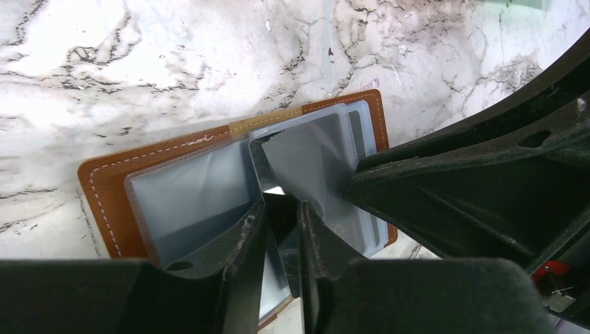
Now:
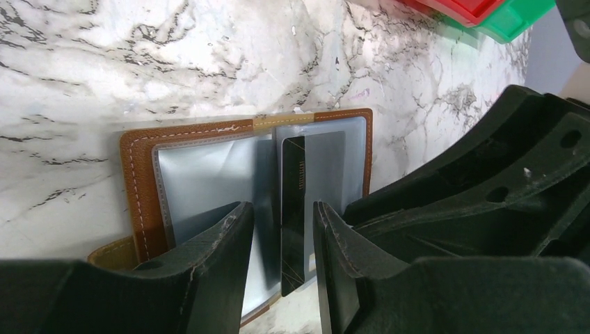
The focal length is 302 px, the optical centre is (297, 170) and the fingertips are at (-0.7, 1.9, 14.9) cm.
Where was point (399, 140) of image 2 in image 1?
[426, 133]
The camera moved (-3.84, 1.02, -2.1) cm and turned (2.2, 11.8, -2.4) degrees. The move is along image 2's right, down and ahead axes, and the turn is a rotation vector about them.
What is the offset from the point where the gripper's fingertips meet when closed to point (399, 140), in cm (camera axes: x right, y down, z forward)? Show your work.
Same point in image 1: (426, 133)
Lens distortion: small
With the camera's turn undone = (426, 133) rotated by (-2.2, -11.8, 2.4) degrees = (358, 151)
Parallax in x = 358 - 399 = -41 px
Pixels from centre = 358 - 297 = 61 px
Depth = (focal length * move right - pixels from centre * move ahead) / parallax = (302 * (-3.84) - 61 * (-2.1)) / (-41) = (-1159.68 - (-128.1)) / (-41) = -1031.58 / (-41) = 25.2 cm
Right of the camera = (x - centre x) * depth / focal length = (399 - 297) * 25.2 / 302 = 8.5 cm
Down from the camera = (y - centre y) * depth / focal length = (140 - 170) * 25.2 / 302 = -2.5 cm
Offset = (right, down, depth) - fingertips = (8.5, -2.5, 25.2) - (-0.7, 1.9, 14.9) = (9.2, -4.4, 10.3) cm
Between the fingers? no
